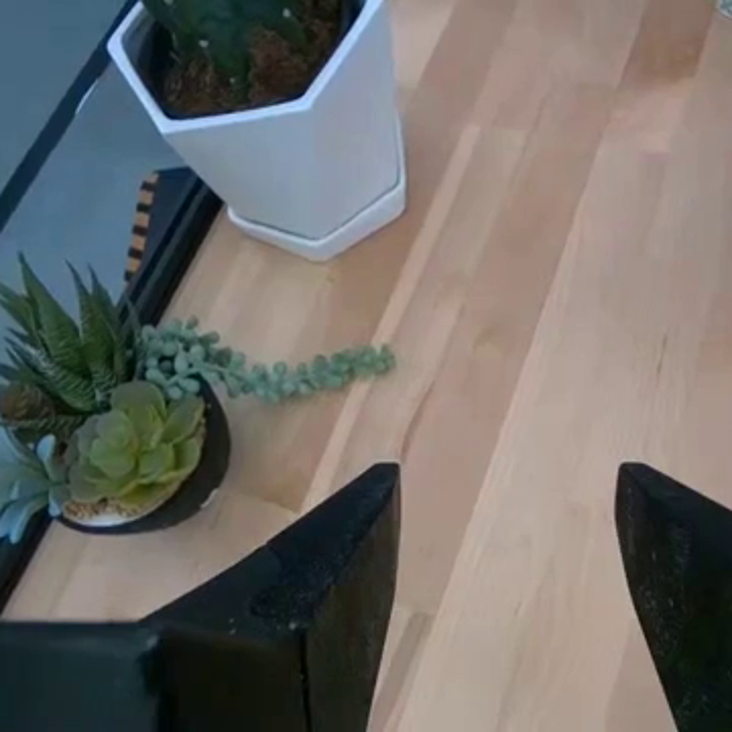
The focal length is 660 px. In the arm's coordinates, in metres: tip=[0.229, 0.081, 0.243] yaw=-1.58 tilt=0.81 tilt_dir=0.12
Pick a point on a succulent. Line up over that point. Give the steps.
Succulent: at (96, 425)
Where the gripper would land: (532, 622)
Offset right in the picture: about -0.199 m
Offset up in the picture: about 0.081 m
Picture right, in the arm's axes = (cos(yaw), sin(yaw)) = (cos(-1.58), sin(-1.58)) = (-0.009, -1.000)
Picture up, in the arm's axes = (-sin(yaw), cos(yaw)) = (1.000, -0.009)
Move = offset right * picture right + offset up * picture up = -0.199 * (-0.009, -1.000) + 0.081 * (1.000, -0.009) = (0.083, 0.198) m
Target = tip + move = (0.229, 0.081) + (0.083, 0.198) = (0.312, 0.279) m
Length of the move = sqrt(0.083^2 + 0.198^2) = 0.215 m
Lined up already (within 0.02 m)? 0.215 >= 0.02, so no
